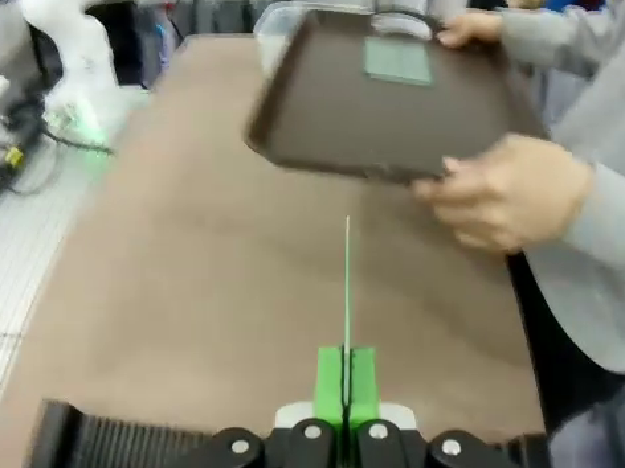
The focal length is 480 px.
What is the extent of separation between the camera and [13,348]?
2.012ft

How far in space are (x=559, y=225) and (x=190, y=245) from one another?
1.436ft

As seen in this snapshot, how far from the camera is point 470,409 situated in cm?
44.5

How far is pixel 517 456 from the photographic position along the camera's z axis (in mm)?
372

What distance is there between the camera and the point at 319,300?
1.765ft

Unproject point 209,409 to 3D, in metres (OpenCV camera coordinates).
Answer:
(-0.103, 0.173, 0.442)

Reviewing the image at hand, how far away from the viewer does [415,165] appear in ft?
1.373

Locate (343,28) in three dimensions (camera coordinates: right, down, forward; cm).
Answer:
(4.1, -29.1, 62.7)

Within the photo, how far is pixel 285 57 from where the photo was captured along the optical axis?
509 millimetres

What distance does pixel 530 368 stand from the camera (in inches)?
18.80

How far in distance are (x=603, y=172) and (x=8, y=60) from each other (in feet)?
12.510

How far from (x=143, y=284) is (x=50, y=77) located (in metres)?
2.885

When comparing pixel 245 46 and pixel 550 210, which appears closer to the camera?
pixel 550 210

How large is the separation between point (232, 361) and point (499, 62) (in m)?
0.513

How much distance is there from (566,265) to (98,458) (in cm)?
54.8

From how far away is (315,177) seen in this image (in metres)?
0.691

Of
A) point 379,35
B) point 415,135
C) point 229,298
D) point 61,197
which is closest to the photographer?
point 415,135

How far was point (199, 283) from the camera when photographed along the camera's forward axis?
0.552 meters

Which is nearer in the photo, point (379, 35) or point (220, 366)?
point (220, 366)

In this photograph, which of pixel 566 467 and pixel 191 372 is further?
pixel 566 467

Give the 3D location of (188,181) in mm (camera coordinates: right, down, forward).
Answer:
(-182, -77, 680)

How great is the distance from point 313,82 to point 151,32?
1.744m

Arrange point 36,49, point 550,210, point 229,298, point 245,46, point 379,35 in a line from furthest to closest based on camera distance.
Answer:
point 36,49
point 245,46
point 379,35
point 229,298
point 550,210
